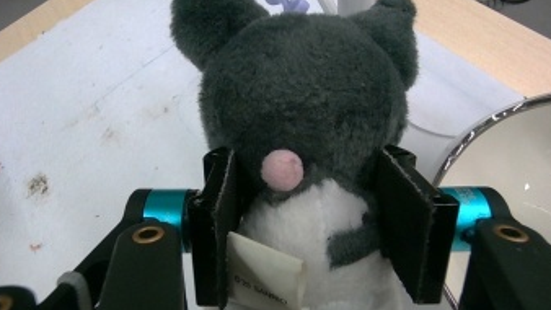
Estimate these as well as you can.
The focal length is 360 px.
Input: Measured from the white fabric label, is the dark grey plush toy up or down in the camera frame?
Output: Up.
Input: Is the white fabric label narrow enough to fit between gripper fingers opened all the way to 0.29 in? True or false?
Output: False.
